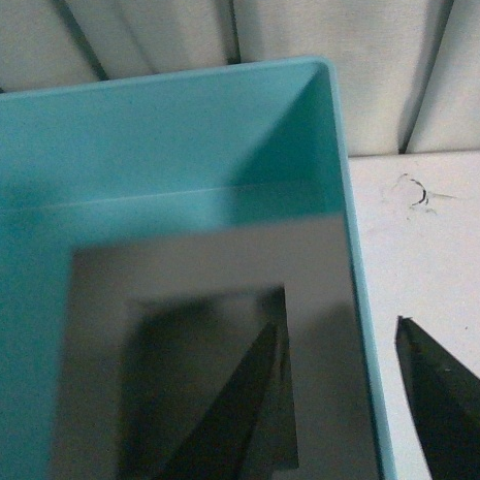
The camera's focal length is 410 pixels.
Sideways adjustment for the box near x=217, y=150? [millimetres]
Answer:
left by 55 millimeters
